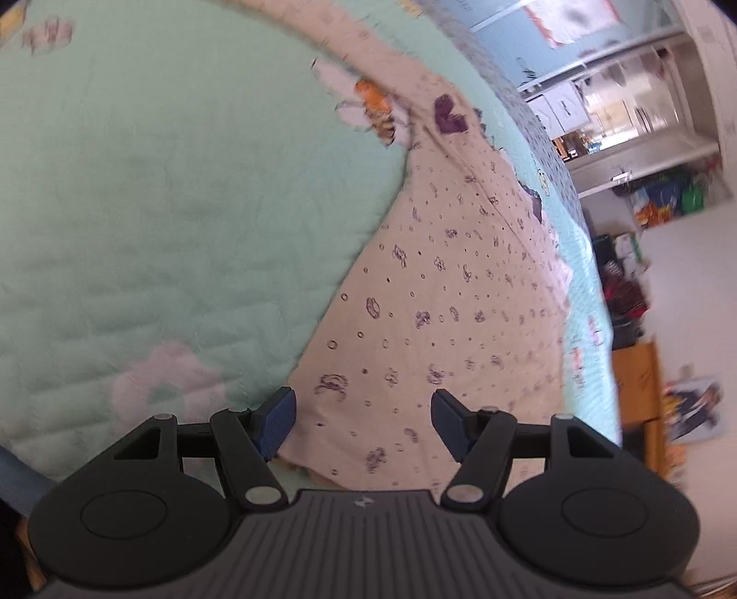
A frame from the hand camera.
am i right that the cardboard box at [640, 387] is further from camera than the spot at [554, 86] no
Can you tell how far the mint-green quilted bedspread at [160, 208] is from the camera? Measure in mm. 126 millimetres
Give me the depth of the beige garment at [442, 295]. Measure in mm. 255 millimetres
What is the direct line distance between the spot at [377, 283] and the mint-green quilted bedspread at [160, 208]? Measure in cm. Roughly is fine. 13 centimetres
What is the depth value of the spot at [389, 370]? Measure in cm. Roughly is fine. 20 centimetres
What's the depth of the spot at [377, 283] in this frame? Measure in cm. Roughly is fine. 21 centimetres
